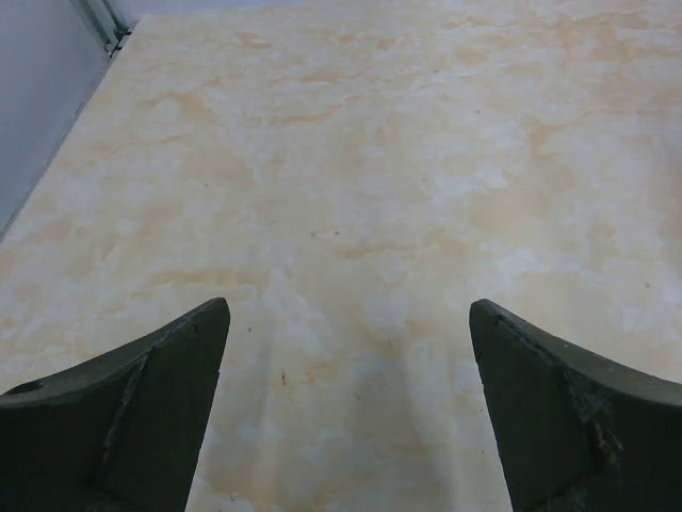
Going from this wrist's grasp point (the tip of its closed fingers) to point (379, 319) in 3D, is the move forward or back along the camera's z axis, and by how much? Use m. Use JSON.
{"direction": "forward", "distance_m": 0.069}

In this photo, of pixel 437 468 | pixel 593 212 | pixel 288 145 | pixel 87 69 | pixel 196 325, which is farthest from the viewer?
pixel 87 69

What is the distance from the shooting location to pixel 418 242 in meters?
0.243

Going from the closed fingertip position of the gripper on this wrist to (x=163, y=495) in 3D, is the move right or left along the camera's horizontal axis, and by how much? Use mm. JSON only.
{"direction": "left", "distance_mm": 46}

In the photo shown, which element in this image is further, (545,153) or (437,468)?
(545,153)

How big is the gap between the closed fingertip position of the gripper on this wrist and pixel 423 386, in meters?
0.073

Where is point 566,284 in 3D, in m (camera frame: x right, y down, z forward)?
(0.116, 0.015, 0.218)

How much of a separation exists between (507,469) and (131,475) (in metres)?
0.095

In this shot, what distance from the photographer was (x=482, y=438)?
182 millimetres

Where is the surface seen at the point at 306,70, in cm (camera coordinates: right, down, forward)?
(-3.4, -15.8, 35.2)

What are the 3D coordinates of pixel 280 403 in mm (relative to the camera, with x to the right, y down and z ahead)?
(-32, 71, 200)

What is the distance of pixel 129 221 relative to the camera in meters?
0.279

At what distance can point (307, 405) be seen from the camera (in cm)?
19.8

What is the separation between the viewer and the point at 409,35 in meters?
0.364

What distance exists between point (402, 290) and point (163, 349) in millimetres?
145

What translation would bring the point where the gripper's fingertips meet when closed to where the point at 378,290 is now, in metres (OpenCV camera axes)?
(0.017, -0.001, 0.079)

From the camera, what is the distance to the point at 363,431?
0.189m

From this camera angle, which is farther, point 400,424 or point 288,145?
point 288,145

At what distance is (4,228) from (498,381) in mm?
363

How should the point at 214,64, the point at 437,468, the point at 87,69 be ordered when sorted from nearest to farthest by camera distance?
the point at 437,468 → the point at 214,64 → the point at 87,69

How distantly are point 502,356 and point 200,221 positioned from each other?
8.43 inches

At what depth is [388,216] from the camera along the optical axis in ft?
0.841

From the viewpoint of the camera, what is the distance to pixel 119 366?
0.090 metres

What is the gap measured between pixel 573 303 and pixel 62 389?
21.7 cm

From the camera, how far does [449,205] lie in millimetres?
256

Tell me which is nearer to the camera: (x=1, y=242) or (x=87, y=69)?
(x=1, y=242)

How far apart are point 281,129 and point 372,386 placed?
20.3 cm
